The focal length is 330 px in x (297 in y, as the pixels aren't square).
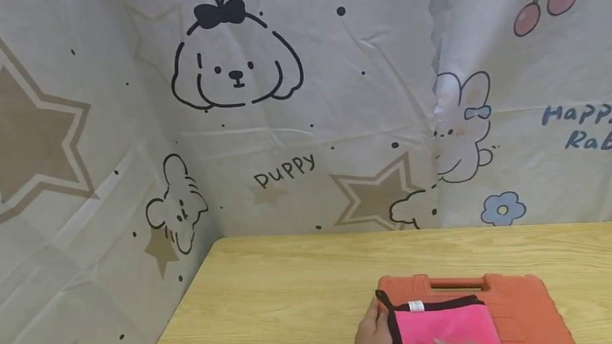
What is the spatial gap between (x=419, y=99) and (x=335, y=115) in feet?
0.502

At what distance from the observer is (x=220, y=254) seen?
30.25 inches

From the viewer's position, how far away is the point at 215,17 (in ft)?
1.835

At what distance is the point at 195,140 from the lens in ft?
2.257

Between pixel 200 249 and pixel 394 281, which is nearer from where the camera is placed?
pixel 394 281

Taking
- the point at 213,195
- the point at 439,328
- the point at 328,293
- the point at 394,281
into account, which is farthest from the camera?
the point at 213,195

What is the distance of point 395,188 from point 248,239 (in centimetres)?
37.8

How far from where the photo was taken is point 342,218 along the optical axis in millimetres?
728

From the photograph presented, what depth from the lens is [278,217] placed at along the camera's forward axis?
0.761 meters

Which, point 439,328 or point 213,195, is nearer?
point 439,328

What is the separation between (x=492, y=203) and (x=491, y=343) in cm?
37.1

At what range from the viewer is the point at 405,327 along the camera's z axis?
439 millimetres

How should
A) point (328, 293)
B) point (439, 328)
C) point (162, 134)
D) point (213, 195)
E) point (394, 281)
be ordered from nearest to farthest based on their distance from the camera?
point (439, 328) → point (394, 281) → point (328, 293) → point (162, 134) → point (213, 195)

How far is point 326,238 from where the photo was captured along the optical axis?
75.1 centimetres

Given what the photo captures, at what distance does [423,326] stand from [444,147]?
36.7 centimetres

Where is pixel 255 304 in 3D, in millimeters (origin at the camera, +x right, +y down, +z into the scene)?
(-96, 279, 612)

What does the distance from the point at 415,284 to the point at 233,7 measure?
0.580 meters

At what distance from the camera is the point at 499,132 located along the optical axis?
0.620m

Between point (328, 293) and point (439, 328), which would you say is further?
point (328, 293)

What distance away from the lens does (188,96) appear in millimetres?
628

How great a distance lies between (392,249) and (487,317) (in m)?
0.273

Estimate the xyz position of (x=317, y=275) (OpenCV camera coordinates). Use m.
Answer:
(0.023, 0.234, 0.650)

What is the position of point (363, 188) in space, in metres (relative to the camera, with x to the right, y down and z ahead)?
(0.122, 0.038, 0.685)
